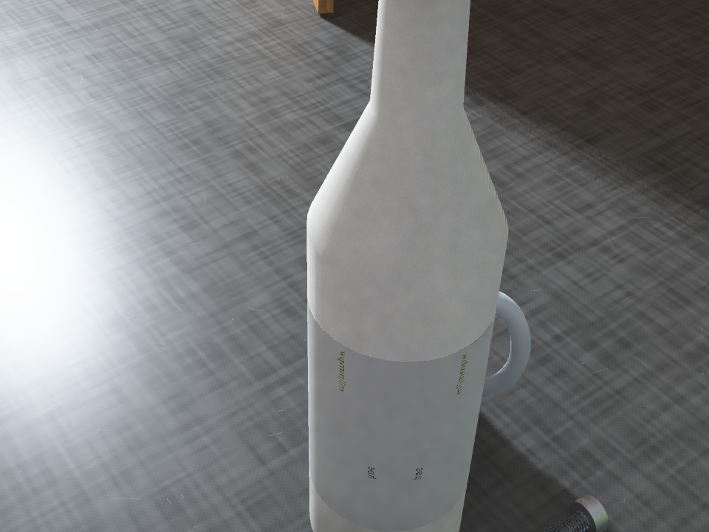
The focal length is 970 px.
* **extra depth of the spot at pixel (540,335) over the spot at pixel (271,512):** 99mm
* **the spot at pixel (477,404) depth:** 409mm
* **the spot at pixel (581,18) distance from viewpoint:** 899mm
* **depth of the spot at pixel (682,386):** 558mm
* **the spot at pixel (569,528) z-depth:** 469mm
